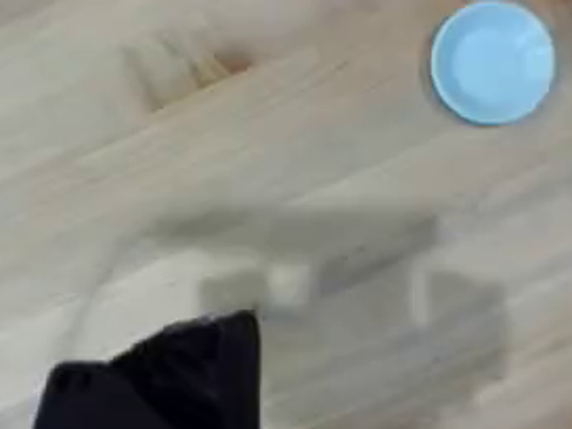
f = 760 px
What's the camera depth reading for pixel (45, 375)? Roughly is fine. Depth: 49 centimeters.
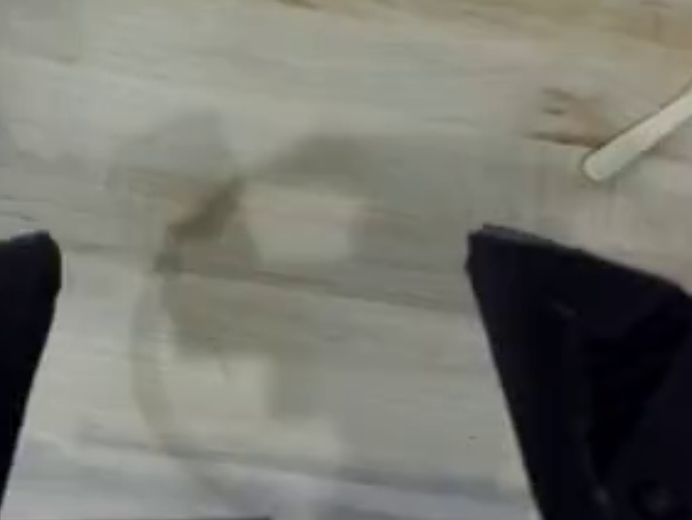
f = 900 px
What's the camera depth reading for pixel (567, 183)? Roughly is fine. Depth: 45 centimeters.
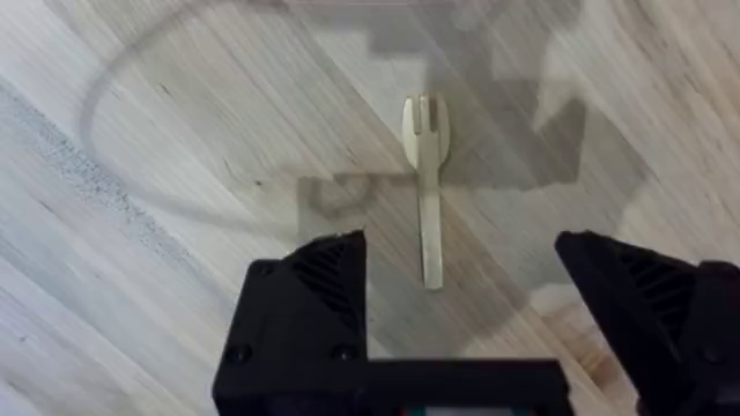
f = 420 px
What's the camera depth reading for pixel (98, 146)? Roughly is fine. Depth: 23 centimeters.
